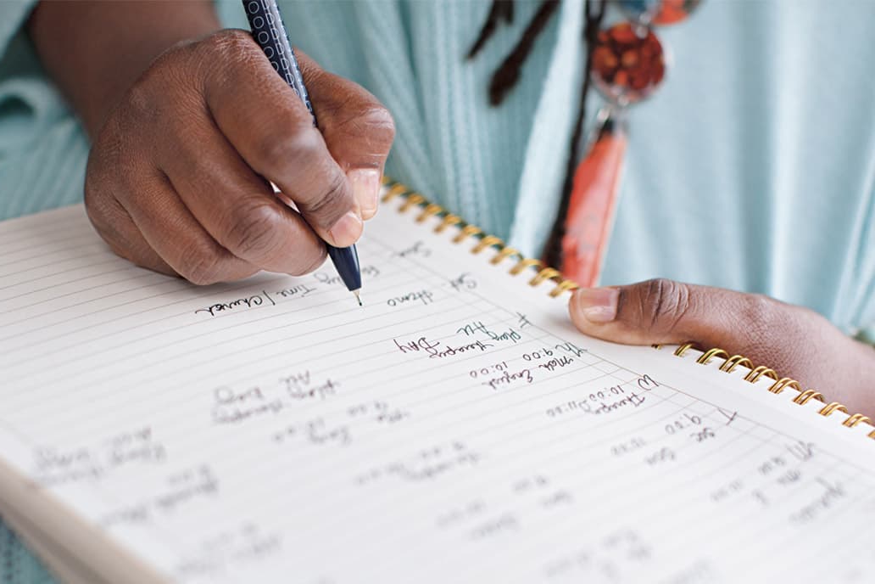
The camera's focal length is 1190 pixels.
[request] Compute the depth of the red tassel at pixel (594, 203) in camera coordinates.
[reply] The camera sees the red tassel at pixel (594, 203) at a depth of 0.41 metres.
